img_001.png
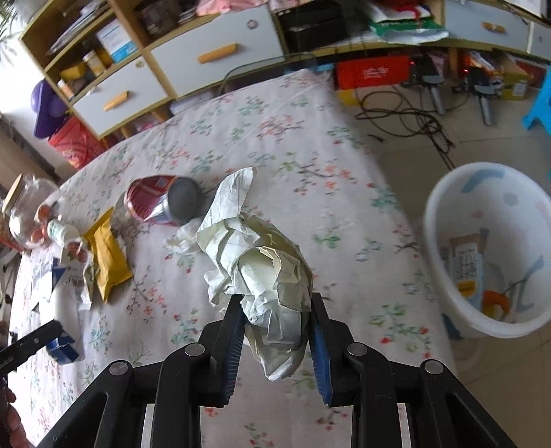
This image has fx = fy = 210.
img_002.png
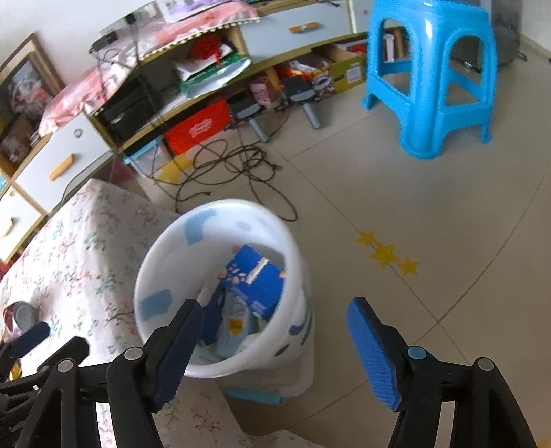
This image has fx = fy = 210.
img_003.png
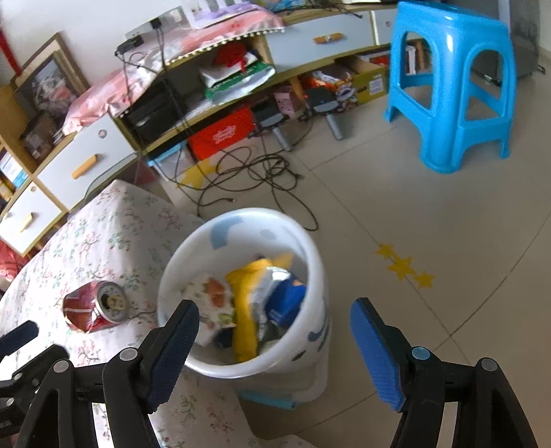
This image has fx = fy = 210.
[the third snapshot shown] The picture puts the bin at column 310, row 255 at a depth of 0.226 m.
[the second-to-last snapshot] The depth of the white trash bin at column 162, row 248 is 0.270 m.
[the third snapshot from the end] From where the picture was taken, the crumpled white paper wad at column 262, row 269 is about 0.102 m away.
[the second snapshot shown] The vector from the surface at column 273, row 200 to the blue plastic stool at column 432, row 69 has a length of 0.527 m.
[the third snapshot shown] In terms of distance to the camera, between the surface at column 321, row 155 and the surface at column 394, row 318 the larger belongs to the surface at column 321, row 155.
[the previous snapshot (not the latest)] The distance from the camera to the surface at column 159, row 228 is 0.428 m.
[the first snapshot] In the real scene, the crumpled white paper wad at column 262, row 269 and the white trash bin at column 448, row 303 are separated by 0.163 m, point to point.
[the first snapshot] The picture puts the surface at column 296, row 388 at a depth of 0.150 m.
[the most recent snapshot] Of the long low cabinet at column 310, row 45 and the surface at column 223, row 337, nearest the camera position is the surface at column 223, row 337.
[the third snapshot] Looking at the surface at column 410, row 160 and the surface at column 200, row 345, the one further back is the surface at column 410, row 160.
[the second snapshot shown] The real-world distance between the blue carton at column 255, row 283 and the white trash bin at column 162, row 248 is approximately 0.123 m.
